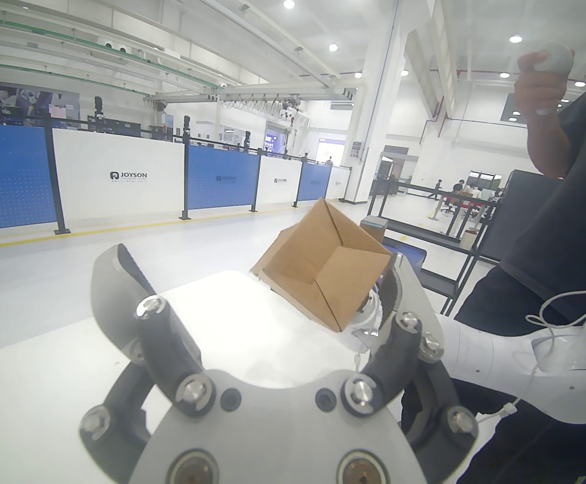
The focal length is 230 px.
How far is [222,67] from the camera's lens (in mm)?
5852

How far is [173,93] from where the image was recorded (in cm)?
573.4

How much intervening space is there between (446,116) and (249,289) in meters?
8.545

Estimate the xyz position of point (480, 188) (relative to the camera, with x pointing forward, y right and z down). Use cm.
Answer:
(618.6, 518.4, -148.2)

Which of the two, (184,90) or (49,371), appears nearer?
(49,371)

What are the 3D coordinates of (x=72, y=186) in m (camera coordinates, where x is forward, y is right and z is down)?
(2.251, -2.436, -0.617)

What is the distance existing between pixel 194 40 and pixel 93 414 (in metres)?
6.706

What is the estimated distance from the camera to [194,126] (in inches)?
234.27

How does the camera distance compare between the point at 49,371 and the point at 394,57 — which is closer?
the point at 49,371

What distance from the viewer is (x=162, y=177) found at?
295.2 centimetres

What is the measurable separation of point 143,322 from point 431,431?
0.095m

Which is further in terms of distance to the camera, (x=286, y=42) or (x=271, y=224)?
(x=286, y=42)

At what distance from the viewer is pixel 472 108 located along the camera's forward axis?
6.350m

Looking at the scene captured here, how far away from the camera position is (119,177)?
8.453ft

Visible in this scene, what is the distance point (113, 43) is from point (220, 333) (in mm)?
6685

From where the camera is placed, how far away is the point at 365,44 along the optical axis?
17.607 feet

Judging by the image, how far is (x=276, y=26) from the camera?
14.315 feet
